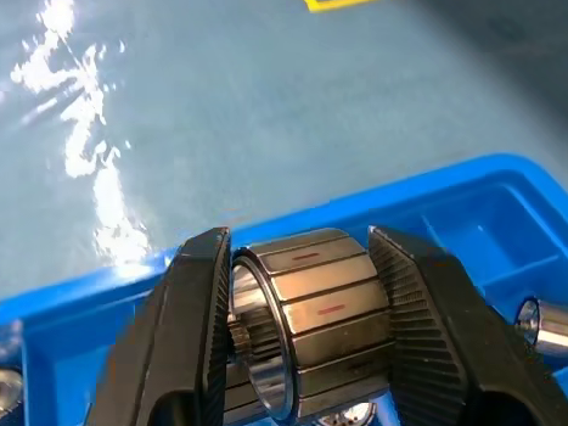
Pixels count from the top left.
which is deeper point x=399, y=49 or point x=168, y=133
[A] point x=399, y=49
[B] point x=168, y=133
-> A
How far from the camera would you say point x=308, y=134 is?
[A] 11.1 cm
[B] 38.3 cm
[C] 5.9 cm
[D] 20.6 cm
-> B
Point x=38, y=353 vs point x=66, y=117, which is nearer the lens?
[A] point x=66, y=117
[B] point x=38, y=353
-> B
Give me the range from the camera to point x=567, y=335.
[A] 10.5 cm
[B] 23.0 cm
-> B
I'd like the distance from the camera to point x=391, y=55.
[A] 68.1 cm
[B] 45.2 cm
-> B
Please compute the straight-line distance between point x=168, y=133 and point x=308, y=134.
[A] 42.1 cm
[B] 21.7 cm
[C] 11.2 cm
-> C
